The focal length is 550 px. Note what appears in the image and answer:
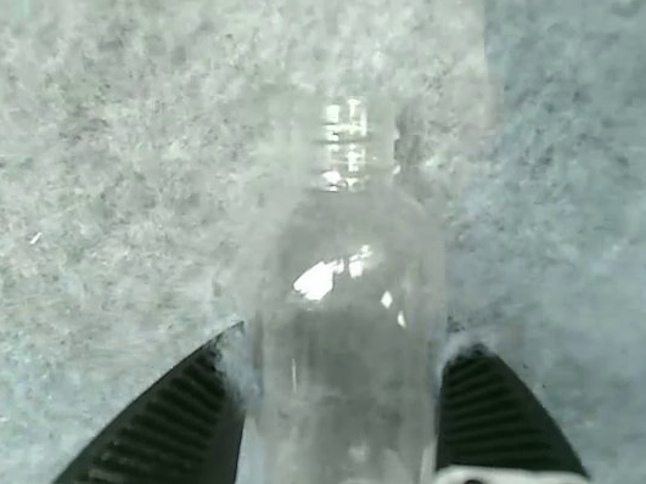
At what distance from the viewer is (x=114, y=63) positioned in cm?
11.1

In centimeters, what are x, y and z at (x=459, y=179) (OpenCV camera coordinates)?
(3.0, -1.4, 12.1)

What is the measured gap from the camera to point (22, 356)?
139 millimetres

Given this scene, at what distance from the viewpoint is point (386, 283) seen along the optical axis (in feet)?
0.413

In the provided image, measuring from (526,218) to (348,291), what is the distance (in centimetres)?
4.3

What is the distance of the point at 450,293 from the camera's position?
12.8cm

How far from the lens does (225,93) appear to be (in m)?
0.113

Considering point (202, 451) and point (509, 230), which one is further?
point (509, 230)

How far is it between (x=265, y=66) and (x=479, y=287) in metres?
0.070

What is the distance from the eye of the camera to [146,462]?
8.6 centimetres

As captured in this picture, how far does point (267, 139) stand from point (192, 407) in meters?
0.057

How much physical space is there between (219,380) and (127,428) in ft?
0.077

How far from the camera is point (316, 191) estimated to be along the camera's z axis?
0.392ft

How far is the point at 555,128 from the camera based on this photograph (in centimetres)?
11.7

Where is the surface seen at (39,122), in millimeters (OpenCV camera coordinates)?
(-60, -25, 115)

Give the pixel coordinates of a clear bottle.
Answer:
(346, 311)

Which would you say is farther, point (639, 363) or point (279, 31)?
point (639, 363)

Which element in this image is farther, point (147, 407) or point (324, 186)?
point (324, 186)
